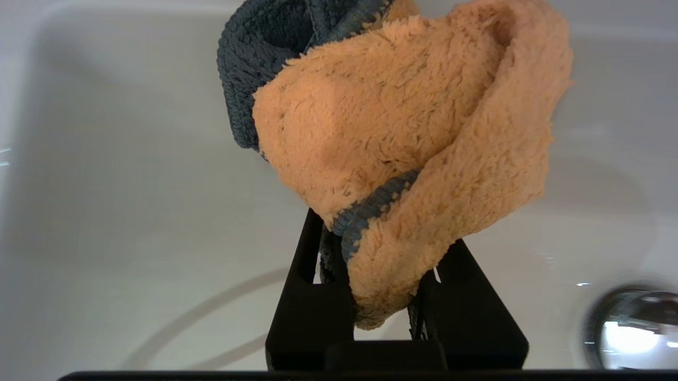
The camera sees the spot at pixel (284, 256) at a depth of 20.8 cm.
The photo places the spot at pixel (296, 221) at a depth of 21.0 cm.
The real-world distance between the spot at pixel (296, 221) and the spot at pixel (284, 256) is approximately 2.2 cm.
